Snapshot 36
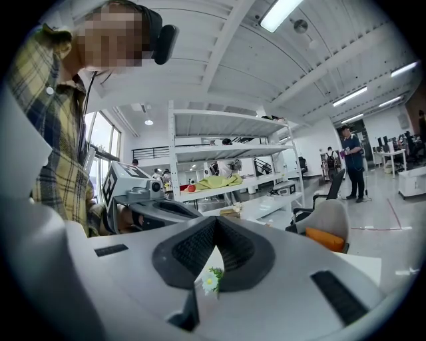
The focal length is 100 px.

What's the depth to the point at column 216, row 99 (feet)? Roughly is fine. approximately 6 ft
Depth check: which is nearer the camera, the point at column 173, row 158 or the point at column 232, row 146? the point at column 173, row 158
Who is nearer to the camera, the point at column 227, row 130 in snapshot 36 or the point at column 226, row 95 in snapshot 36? the point at column 227, row 130 in snapshot 36
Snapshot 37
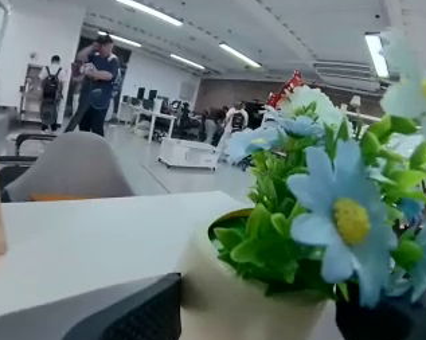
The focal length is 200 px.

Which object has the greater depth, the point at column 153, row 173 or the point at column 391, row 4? the point at column 153, row 173
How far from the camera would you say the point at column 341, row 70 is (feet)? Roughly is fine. approximately 12 ft
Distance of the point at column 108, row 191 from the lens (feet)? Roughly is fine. approximately 3 ft
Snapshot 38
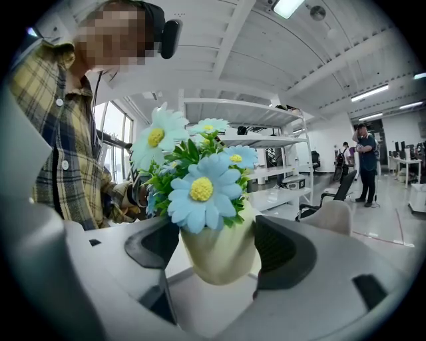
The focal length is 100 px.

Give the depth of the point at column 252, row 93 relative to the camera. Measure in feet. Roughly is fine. approximately 4 ft
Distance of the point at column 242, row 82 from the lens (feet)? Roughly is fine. approximately 3 ft
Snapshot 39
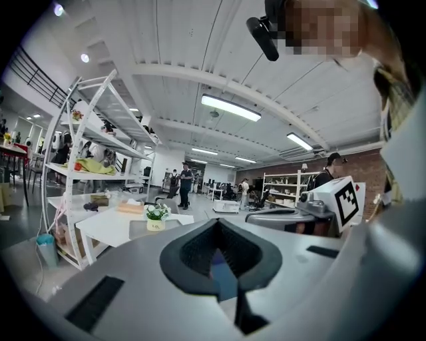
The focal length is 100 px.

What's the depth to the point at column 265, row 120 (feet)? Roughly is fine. approximately 8 ft
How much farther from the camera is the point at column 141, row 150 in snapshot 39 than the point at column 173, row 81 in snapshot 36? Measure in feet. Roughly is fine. 3 ft
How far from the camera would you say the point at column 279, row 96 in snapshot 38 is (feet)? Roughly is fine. approximately 4 ft
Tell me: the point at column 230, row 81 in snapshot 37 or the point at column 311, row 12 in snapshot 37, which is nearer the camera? the point at column 311, row 12 in snapshot 37
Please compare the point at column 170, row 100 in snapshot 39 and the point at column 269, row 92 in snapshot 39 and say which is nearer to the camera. the point at column 269, row 92 in snapshot 39
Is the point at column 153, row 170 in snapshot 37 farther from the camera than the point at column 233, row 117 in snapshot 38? yes
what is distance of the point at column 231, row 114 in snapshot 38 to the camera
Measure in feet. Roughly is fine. approximately 4 ft
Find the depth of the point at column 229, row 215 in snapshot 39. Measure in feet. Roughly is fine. approximately 12 ft
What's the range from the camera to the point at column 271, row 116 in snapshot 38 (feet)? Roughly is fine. approximately 4 ft
